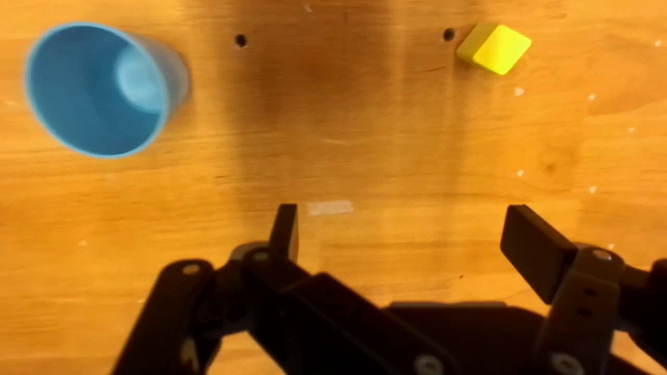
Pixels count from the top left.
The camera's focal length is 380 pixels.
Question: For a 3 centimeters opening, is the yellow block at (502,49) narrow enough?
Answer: nope

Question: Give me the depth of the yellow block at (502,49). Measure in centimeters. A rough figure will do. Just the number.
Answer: 27

